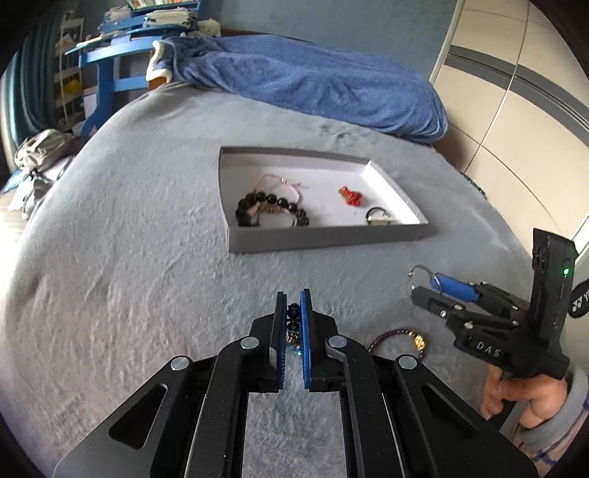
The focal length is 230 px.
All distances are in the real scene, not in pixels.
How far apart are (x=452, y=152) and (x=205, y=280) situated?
1860mm

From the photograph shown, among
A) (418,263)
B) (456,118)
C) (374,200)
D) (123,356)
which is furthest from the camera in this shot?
(456,118)

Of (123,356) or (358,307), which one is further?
(358,307)

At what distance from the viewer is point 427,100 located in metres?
0.780

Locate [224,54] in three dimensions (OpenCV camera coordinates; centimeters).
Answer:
(-29.7, -78.9, 66.9)

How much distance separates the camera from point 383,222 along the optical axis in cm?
33.5

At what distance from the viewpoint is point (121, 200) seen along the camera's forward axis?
9.10 inches

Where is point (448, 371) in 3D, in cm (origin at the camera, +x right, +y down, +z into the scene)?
(17.2, 14.3, 17.9)

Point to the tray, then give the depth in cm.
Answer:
(324, 238), 25.3 cm

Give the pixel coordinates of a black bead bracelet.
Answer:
(259, 199)

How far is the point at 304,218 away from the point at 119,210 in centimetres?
23.9

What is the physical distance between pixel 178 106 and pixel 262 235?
22.76 inches

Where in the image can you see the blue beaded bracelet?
[293, 317]

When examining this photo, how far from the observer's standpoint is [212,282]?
201 mm

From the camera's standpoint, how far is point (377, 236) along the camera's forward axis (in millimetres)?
286

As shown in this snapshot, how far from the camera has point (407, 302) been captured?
0.783ft

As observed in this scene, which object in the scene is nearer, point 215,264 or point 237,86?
point 215,264

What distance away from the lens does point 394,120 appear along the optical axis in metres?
0.813

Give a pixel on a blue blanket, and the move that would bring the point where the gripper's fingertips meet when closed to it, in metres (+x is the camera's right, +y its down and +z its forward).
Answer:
(313, 84), offset (0.075, -0.678, 0.625)

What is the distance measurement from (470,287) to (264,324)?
0.218 meters

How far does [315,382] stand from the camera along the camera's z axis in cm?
6.4
